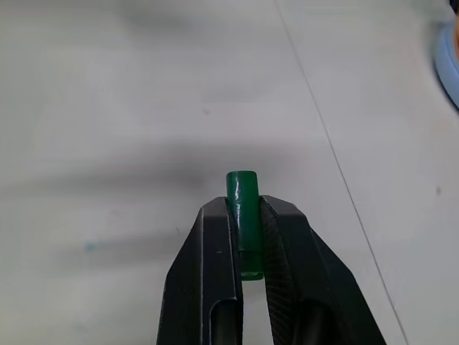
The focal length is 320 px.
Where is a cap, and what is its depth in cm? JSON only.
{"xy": [244, 211], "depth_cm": 9.4}
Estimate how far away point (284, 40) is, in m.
0.30
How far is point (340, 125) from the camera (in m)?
0.27
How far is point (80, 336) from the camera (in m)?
0.14
